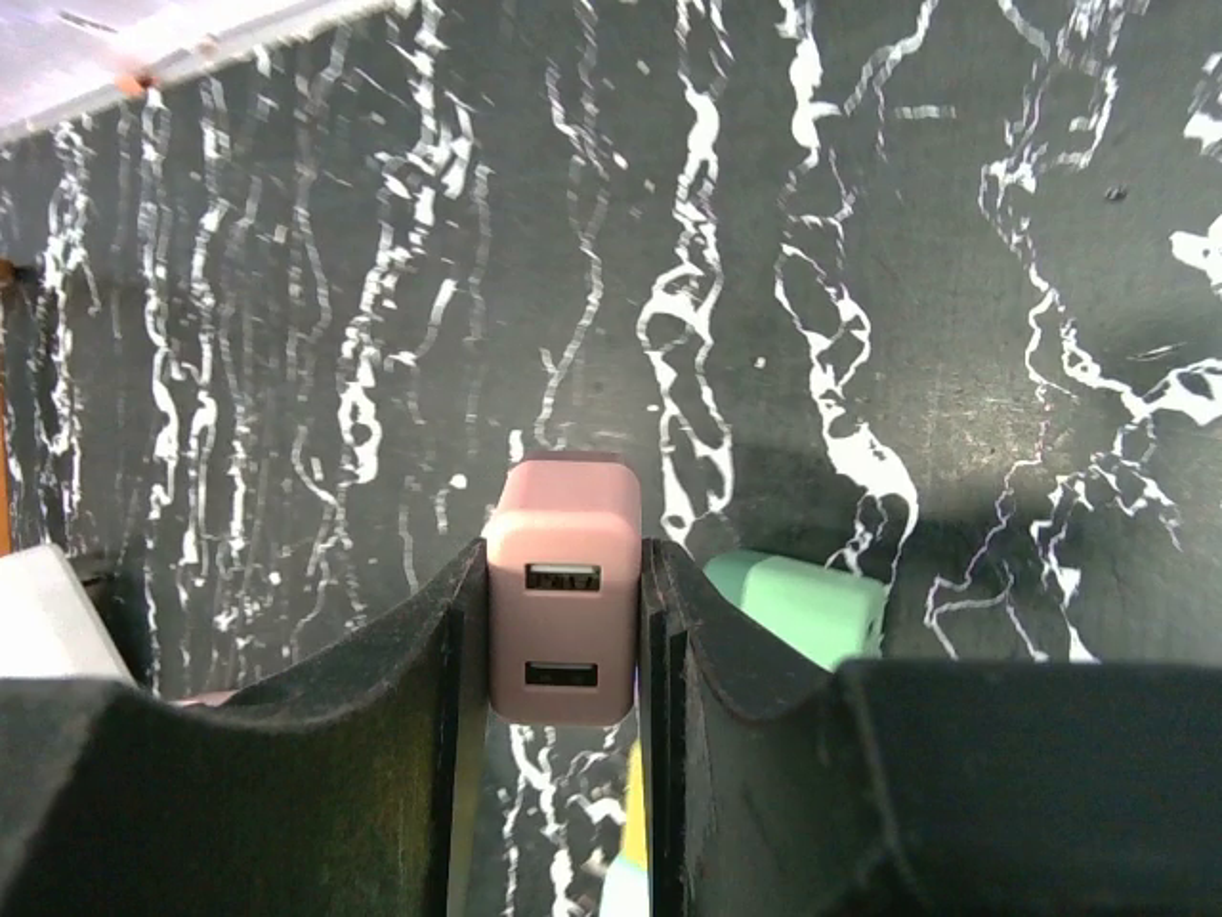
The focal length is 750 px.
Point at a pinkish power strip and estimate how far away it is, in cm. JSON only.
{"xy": [562, 533], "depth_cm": 12.4}
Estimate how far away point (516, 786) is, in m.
0.285
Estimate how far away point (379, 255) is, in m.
0.317
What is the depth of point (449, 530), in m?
0.300
